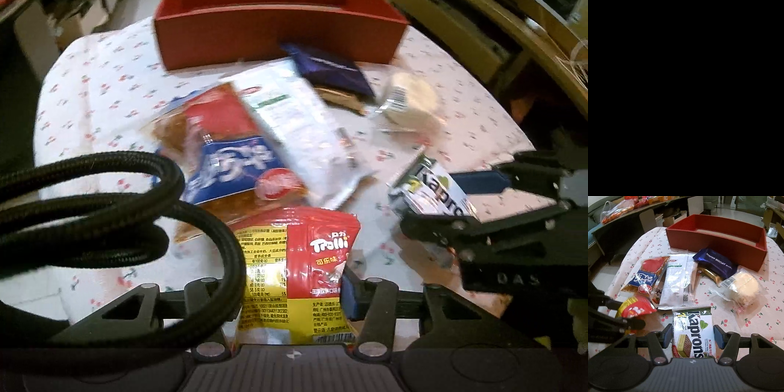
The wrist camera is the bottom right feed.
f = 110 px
Please compare the red box at (716, 241) and pixel (616, 304) and say which is nearer to the camera.
pixel (616, 304)
Please compare pixel (729, 289) and pixel (715, 275) and say which is nearer to the camera.
pixel (729, 289)
Please compare pixel (684, 218) and pixel (727, 295) and say which is nearer to the camera.
pixel (727, 295)
Depth of pixel (719, 267) from the viewer, in meters? Digits only.
0.232
how far away is pixel (779, 296) from the camera in this shot
(Unit: meters) Digits only.
0.198
